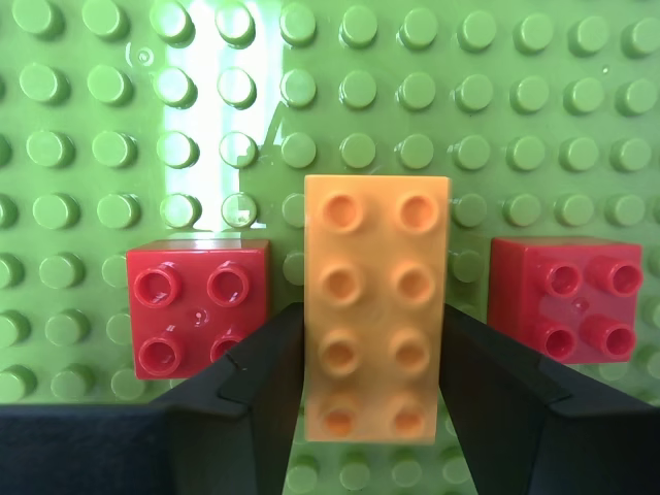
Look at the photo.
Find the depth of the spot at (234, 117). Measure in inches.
4.3in
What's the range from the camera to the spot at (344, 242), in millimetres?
92mm
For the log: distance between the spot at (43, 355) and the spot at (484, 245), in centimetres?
13.2cm
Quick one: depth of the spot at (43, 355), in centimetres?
11.6cm
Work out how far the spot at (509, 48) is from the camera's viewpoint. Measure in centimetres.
11.2cm
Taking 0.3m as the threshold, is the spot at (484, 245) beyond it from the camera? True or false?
false
